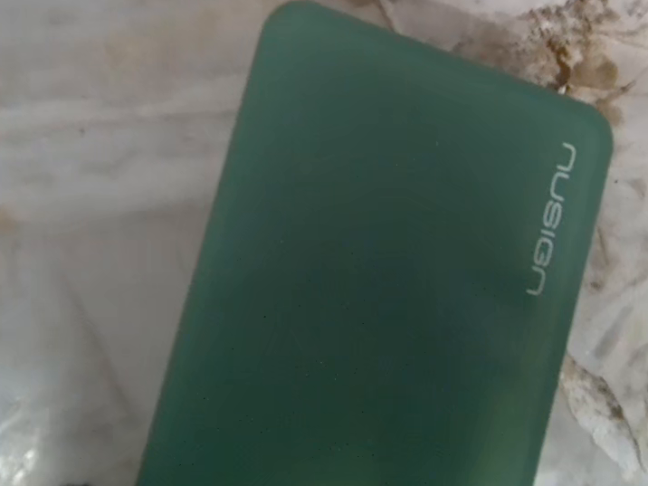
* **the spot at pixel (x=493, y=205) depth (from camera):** 106 millimetres
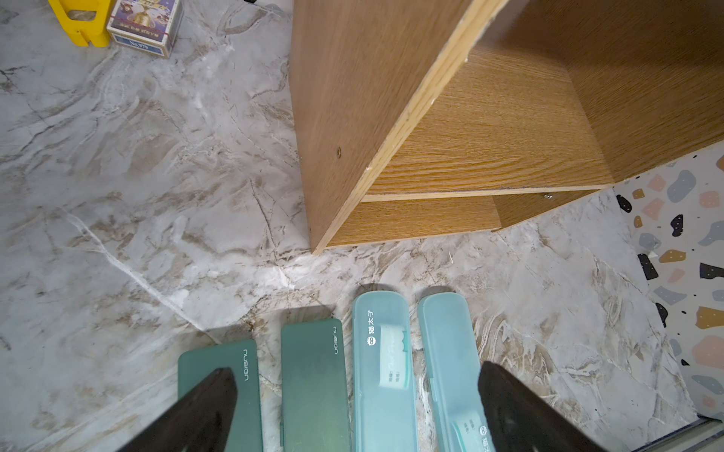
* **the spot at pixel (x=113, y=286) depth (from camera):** 257 millimetres
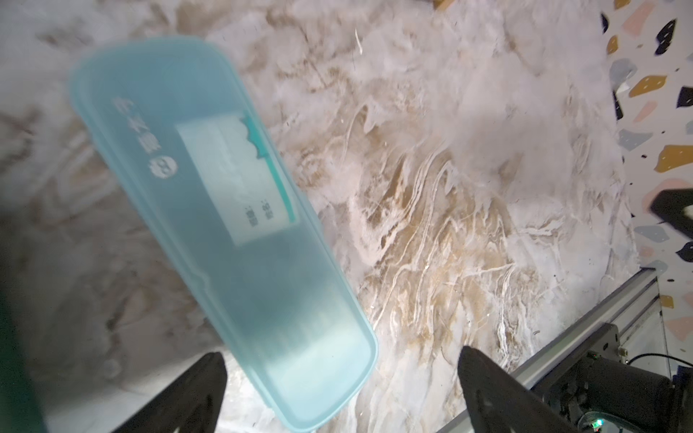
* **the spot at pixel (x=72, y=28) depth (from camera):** 119 millimetres
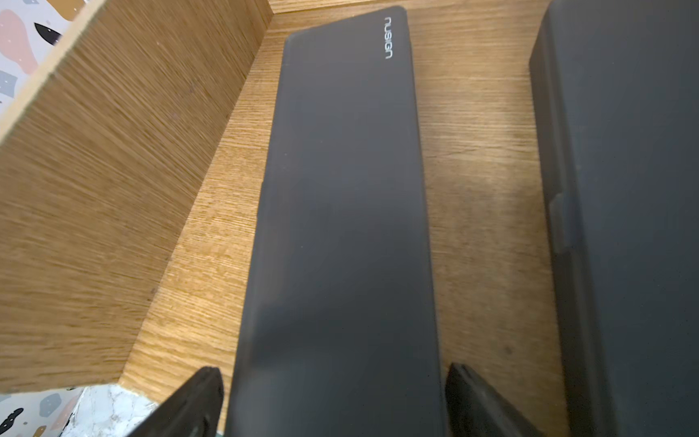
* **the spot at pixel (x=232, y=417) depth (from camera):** 83 millimetres
